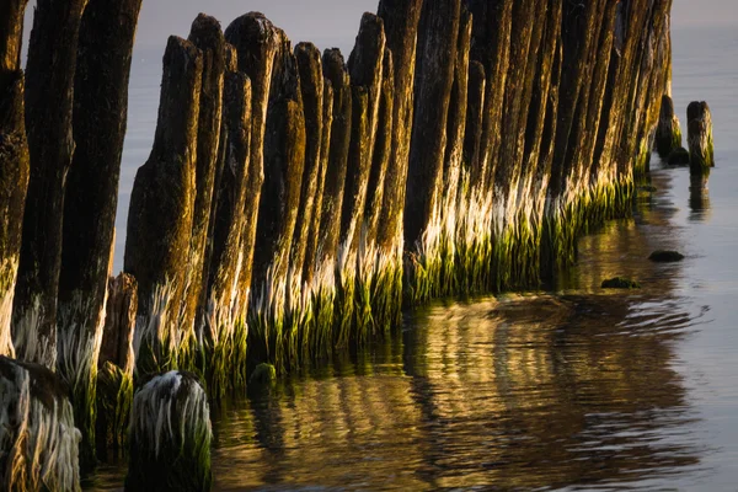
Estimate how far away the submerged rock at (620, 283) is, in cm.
2490.6
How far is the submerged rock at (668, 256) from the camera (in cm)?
2859.4
